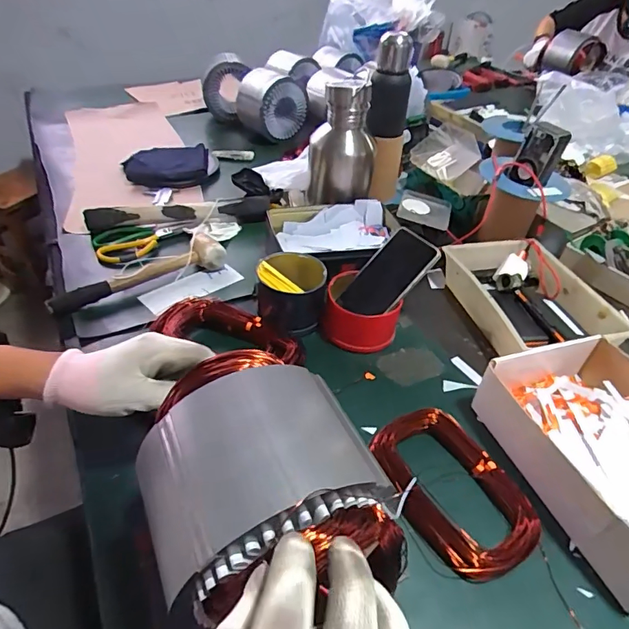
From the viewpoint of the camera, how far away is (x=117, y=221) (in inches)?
31.97

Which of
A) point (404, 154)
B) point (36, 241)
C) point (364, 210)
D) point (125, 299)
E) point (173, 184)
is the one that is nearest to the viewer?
point (125, 299)

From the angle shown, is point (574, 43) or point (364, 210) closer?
point (364, 210)

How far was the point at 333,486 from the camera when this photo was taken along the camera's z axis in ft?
0.824

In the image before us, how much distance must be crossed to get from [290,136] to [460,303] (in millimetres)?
751

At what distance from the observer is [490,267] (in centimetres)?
76.9

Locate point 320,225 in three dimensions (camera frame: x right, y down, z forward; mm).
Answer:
(10, -159, 807)

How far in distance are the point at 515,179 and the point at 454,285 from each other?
219 mm

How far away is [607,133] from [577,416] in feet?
3.468

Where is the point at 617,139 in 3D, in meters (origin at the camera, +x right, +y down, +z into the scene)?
(0.817, -0.472, 1.219)

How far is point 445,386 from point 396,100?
21.79 inches

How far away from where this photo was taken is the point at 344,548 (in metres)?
0.221

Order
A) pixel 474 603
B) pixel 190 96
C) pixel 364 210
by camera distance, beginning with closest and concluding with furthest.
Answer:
1. pixel 474 603
2. pixel 364 210
3. pixel 190 96

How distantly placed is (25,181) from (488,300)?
175.6 cm

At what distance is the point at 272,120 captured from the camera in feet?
3.951

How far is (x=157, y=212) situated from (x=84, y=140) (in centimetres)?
60.3

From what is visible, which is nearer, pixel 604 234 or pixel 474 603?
pixel 474 603

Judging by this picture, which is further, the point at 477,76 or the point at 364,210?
the point at 477,76

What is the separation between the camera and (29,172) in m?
1.689

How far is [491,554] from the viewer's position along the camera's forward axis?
0.409 meters

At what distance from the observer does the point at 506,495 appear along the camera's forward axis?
455 mm

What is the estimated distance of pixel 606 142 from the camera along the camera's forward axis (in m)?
1.228

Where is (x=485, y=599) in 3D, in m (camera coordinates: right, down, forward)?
(0.151, 0.252, 0.399)
